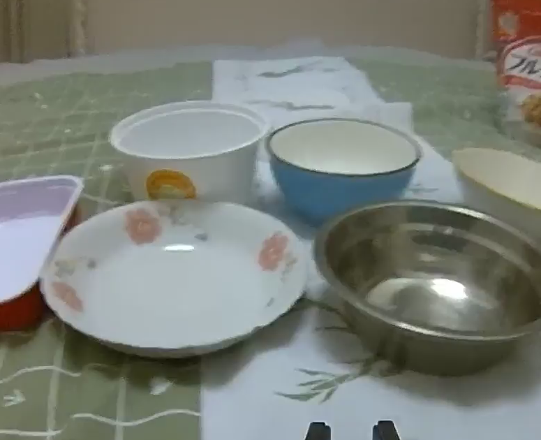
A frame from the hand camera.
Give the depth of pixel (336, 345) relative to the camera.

The camera is separated from pixel (336, 345) by 0.31 m.

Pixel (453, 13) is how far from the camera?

Measured from the camera, pixel (453, 13) is 2.19 m away.

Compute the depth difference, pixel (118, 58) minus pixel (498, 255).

From the viewpoint, pixel (118, 58) is farther than pixel (498, 255) by approximately 0.99 m.

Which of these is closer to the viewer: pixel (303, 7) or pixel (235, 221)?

Of pixel (303, 7) and pixel (235, 221), nearest the camera position is pixel (235, 221).

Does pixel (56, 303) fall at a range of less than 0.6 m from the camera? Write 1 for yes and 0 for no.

1

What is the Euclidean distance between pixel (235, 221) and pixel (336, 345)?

A straight line from pixel (235, 221) to pixel (336, 345) would be 0.16 m long.

